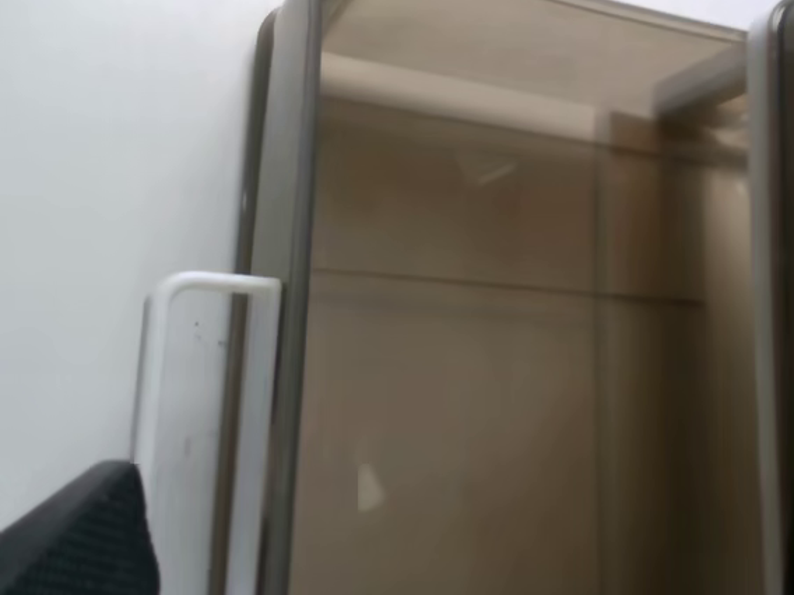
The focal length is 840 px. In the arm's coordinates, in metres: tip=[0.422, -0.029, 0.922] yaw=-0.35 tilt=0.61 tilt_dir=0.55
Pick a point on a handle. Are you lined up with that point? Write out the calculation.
Handle: at (190, 387)
Spot straight below the gripper: (282, 412)
Error right in the image ~ -0.015 m
Error up in the image ~ 0.003 m
Image right, in the arm's axes = (cos(yaw), sin(yaw)) = (cos(-0.35), sin(-0.35)) = (0.939, -0.343)
Image up, in the arm's axes = (-sin(yaw), cos(yaw)) = (0.343, 0.939)
Move = error right * image right + error up * image up = -0.015 * (0.939, -0.343) + 0.003 * (0.343, 0.939) = (-0.013, 0.008) m
Goal = tip + move = (0.422, -0.029) + (-0.013, 0.008) = (0.409, -0.021) m
Length of the move = sqrt((-0.013)**2 + 0.008**2) = 0.015 m
Lined up (within 0.02 m)? 0.015 < 0.02, so yes
